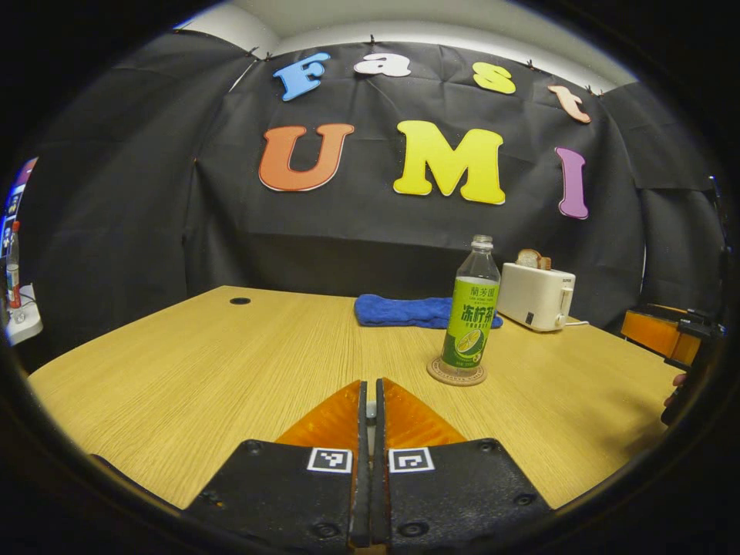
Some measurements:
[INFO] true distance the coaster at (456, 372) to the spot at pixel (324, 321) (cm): 27.9
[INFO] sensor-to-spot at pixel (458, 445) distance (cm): 6.6
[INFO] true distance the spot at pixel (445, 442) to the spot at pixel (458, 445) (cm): 1.2
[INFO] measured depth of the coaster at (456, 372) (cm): 27.9
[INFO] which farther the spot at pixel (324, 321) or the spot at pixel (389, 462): spot at pixel (324, 321)
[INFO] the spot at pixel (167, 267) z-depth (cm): 59.7
